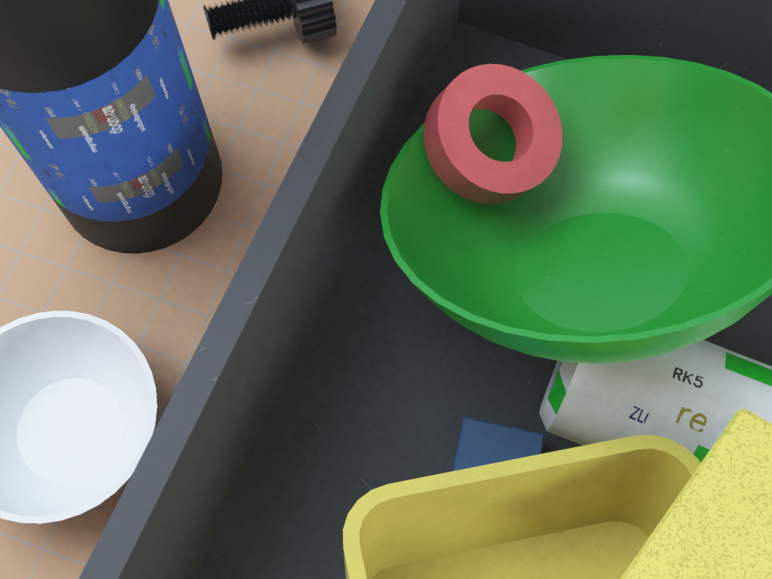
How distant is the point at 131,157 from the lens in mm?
432

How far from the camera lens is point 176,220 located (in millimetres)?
501

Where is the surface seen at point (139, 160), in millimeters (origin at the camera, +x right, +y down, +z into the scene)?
(-108, -57, 437)

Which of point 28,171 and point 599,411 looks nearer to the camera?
point 599,411

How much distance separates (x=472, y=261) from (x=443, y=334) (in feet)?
0.181

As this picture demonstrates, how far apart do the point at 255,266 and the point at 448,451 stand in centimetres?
15.0

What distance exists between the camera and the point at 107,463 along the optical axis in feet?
1.557

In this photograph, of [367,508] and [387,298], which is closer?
[367,508]

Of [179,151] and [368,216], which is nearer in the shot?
[179,151]

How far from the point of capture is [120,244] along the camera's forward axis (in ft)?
1.664

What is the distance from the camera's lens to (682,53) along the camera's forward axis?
51.3 cm

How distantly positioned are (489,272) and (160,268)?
0.174 metres

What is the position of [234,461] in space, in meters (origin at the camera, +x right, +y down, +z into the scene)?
(-0.068, 0.077, 0.446)

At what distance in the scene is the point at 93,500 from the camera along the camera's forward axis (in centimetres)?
44.6

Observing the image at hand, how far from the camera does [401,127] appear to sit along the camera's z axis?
52.5 cm

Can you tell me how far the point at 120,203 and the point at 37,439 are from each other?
4.80 inches

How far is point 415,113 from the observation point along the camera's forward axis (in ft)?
1.783
